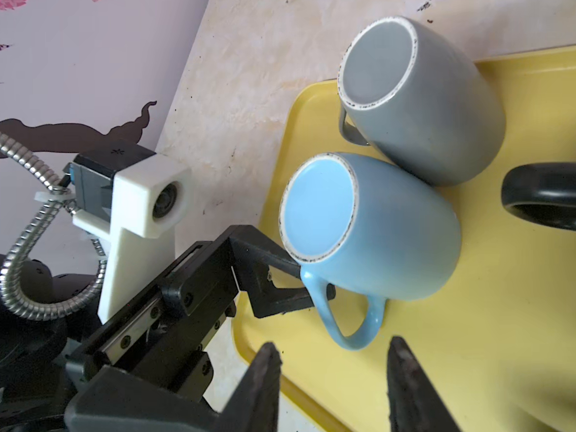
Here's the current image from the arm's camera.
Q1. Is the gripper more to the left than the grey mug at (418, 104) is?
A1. Yes.

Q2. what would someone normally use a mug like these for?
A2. it's normally used for drinking hot drinks like coffee or tea.

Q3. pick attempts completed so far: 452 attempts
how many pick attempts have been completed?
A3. 452 attempts

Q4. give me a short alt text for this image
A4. robot gripper beside mugs on a yellow tray

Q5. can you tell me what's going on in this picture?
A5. a robot arm with a black gripper and a small camera is next to a light blue mug and a grey mug lying on their sides on a yellow tray, with part of something black at the right edge.

